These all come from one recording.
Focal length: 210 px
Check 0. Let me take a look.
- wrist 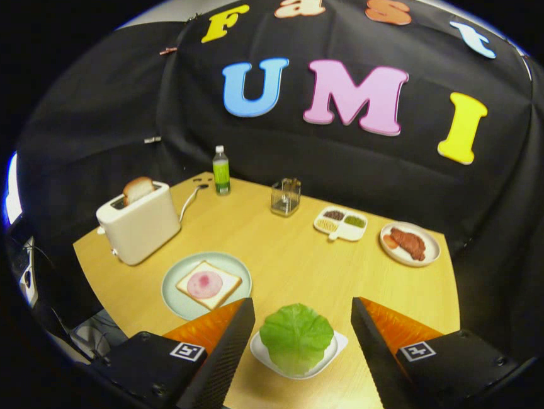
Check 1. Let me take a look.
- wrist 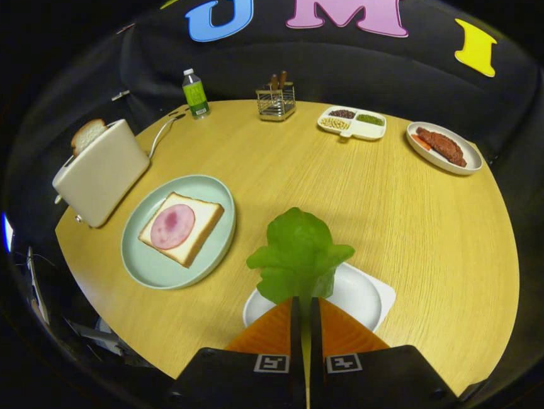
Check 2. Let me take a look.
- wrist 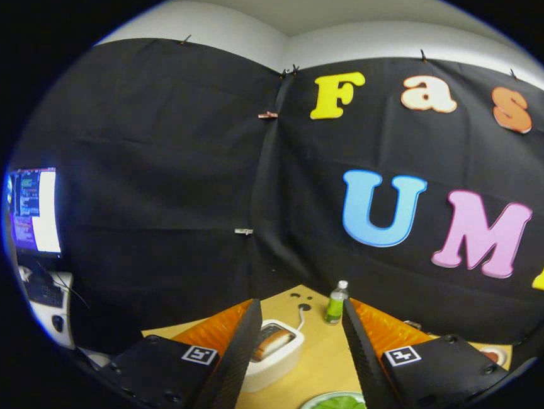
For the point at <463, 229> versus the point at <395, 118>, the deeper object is the point at <395, 118>.
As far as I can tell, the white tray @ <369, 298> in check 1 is 0.184 metres from the camera.
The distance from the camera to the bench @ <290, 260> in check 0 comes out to 0.487 metres.
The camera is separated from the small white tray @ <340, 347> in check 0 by 0.255 metres.
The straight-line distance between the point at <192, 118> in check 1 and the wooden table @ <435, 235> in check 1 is 0.782 metres.
